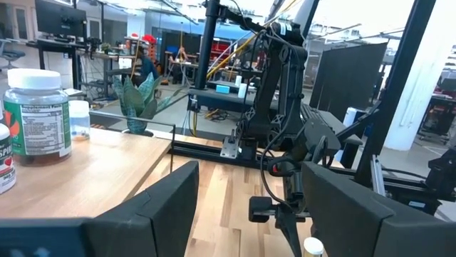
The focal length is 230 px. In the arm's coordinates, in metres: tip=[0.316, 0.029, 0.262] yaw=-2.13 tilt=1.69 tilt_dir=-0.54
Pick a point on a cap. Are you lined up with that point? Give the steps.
Cap: pixel (26, 78)
Spot straight below the gripper: below the image
Gap right in the image ≈ -0.248 m
Gap up in the image ≈ 0.164 m
Image right, in the arm's axes = (cos(yaw), sin(yaw)) = (cos(-2.13), sin(-2.13)) = (-0.531, -0.848)
Image up, in the arm's axes = (-sin(yaw), cos(yaw)) = (0.848, -0.531)
Move = gap right * image right + gap up * image up = -0.248 * (-0.531, -0.848) + 0.164 * (0.848, -0.531) = (0.271, 0.123) m
New position = tip + move = (0.316, 0.029) + (0.271, 0.123) = (0.587, 0.152) m
Distance to move = sqrt(0.271^2 + 0.123^2) = 0.298 m
Lined up (within 0.02 m)? 0.298 >= 0.02, so no
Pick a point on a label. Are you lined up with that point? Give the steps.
Label: pixel (37, 122)
Spot straight below the gripper: below the image
Gap right in the image ≈ -0.238 m
Gap up in the image ≈ 0.166 m
Image right, in the arm's axes = (cos(yaw), sin(yaw)) = (cos(-2.13), sin(-2.13)) = (-0.531, -0.848)
Image up, in the arm's axes = (-sin(yaw), cos(yaw)) = (0.848, -0.531)
Move = gap right * image right + gap up * image up = -0.238 * (-0.531, -0.848) + 0.166 * (0.848, -0.531) = (0.267, 0.114) m
New position = tip + move = (0.316, 0.029) + (0.267, 0.114) = (0.583, 0.143) m
Distance to move = sqrt(0.267^2 + 0.114^2) = 0.290 m
Lined up (within 0.02 m)? 0.290 >= 0.02, so no
